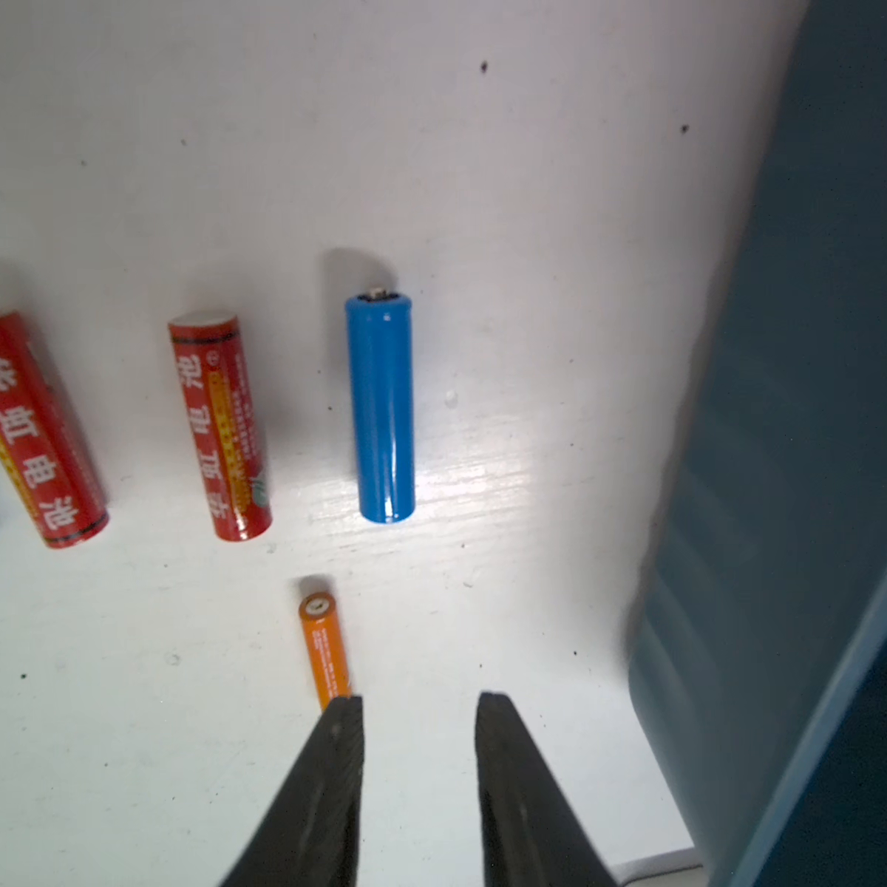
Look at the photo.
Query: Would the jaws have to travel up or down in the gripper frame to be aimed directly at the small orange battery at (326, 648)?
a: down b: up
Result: a
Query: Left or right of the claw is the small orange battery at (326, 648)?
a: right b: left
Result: b
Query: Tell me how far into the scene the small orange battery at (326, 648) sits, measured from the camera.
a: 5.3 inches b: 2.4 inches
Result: a
